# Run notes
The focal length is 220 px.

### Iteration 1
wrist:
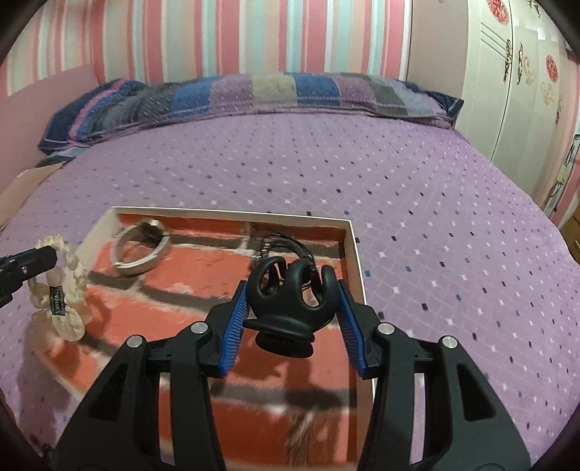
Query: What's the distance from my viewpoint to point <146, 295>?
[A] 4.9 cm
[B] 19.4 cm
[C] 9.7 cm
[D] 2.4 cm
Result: B
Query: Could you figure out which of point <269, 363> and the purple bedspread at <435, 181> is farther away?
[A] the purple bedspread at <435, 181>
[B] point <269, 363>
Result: A
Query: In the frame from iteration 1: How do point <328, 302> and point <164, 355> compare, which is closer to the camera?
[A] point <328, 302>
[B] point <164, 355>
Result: B

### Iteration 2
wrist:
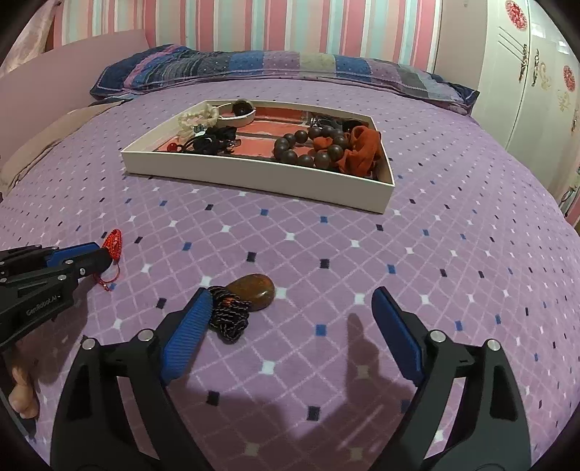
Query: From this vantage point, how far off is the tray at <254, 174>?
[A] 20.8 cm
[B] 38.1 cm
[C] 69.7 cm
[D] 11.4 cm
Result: A
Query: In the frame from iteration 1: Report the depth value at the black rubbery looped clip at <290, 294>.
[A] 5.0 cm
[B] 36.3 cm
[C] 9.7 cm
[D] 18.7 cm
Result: C
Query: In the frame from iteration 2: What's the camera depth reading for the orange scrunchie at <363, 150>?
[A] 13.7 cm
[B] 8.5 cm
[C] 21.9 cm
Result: C
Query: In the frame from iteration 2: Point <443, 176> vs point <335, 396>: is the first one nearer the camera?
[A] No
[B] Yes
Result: A
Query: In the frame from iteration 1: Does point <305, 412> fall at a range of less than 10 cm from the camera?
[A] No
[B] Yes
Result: A
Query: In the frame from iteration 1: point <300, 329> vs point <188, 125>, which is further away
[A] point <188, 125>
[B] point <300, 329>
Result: A
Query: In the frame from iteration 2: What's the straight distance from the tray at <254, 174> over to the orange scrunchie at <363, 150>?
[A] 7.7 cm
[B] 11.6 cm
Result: B
